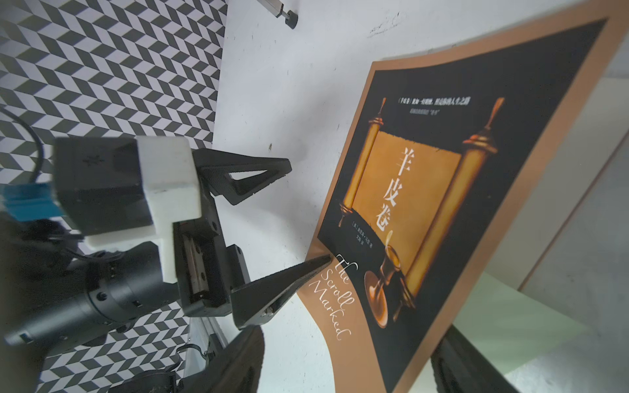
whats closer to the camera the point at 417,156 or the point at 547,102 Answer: point at 547,102
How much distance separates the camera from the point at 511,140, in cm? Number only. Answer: 9.5
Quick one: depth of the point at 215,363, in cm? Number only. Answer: 7.0
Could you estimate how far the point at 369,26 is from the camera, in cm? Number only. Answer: 18.7
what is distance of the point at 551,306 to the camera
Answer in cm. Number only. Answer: 9.6
